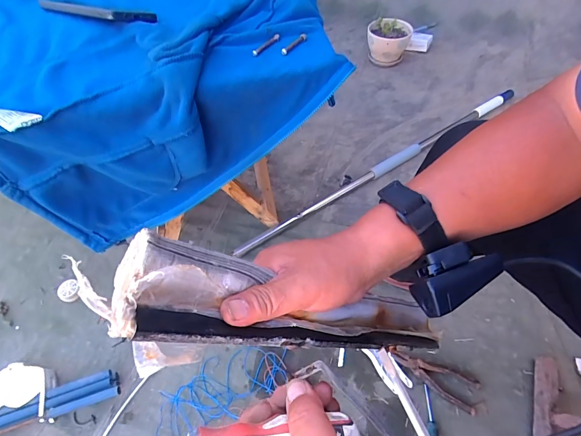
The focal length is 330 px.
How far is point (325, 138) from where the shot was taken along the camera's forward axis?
41.41 inches

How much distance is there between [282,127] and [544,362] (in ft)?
2.19

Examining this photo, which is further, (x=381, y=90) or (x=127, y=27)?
(x=381, y=90)

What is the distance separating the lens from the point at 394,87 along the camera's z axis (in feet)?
3.90

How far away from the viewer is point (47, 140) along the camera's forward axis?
0.40 m

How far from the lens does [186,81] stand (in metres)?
0.38

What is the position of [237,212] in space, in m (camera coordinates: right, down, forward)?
(-0.144, -0.015, 0.892)

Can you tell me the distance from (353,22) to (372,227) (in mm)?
1434

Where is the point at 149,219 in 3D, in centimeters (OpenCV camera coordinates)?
(-24.0, 0.2, 55.9)

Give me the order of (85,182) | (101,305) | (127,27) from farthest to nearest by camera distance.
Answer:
1. (85,182)
2. (127,27)
3. (101,305)

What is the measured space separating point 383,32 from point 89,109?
3.856 ft

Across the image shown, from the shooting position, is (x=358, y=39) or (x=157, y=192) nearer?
(x=157, y=192)

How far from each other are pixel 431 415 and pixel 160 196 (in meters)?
0.61

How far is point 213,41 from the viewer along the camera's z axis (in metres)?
0.43

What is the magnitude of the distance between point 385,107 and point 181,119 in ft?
2.99

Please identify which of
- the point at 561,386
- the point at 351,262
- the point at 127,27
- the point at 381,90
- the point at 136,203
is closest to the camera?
the point at 351,262

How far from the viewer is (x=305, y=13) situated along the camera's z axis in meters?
0.46

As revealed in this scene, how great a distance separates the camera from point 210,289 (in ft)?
0.69

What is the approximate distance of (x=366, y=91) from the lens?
118.7 centimetres

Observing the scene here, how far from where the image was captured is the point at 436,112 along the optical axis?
3.626ft

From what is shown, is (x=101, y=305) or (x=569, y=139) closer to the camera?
(x=101, y=305)

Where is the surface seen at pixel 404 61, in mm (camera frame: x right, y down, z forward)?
(429, -592, 1245)

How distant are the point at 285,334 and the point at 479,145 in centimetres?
22.0
